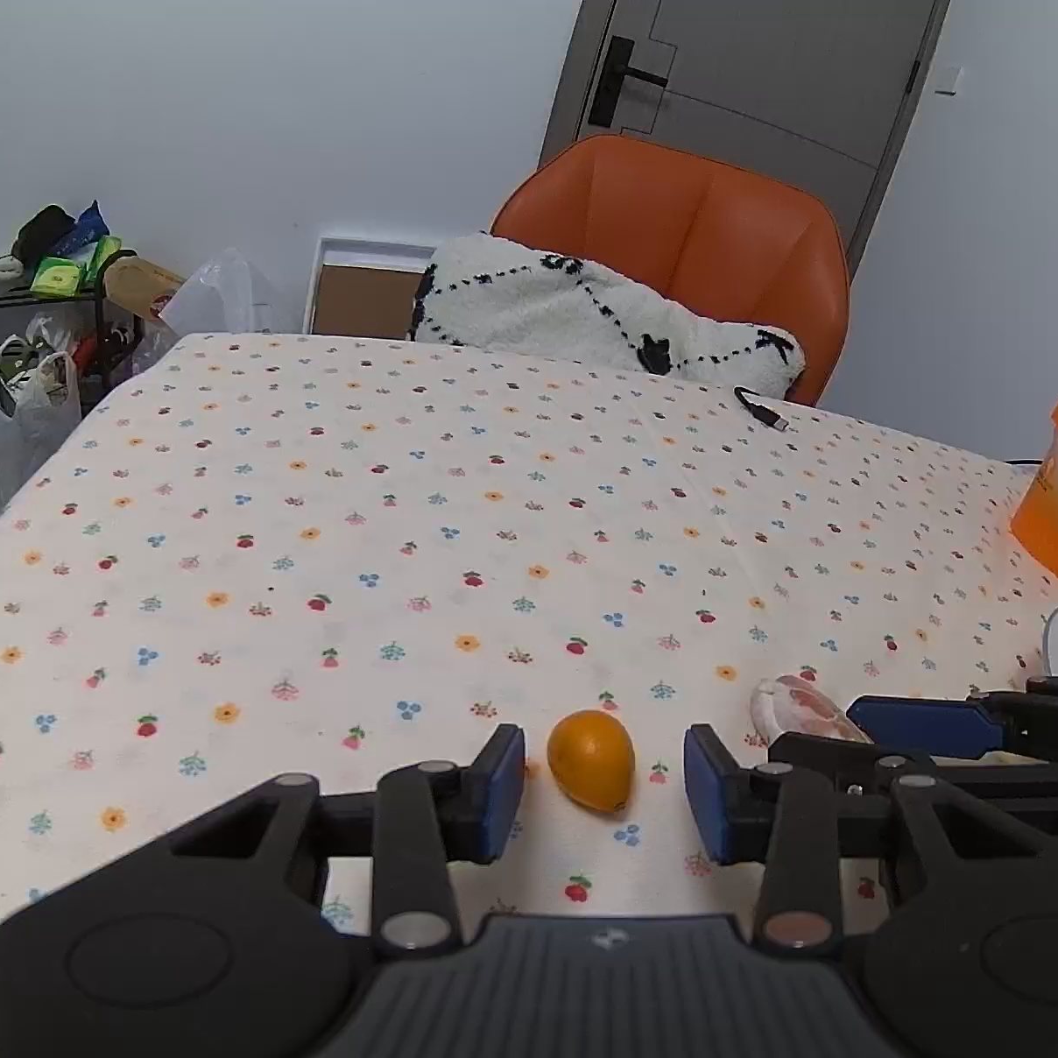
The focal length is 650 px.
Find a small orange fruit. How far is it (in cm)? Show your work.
Position in the image: (587, 749)
Edges: (590, 709), (590, 808)
Span in the image = 808 − 709 = 99 px
Real span ≈ 2.7 cm
Distance from the camera = focal length × real span / span in the image = 650 × 2.7 / 99 = 17.7 cm
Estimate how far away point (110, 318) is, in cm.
115.9
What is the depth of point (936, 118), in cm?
117.4
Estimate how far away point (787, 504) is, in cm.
33.8
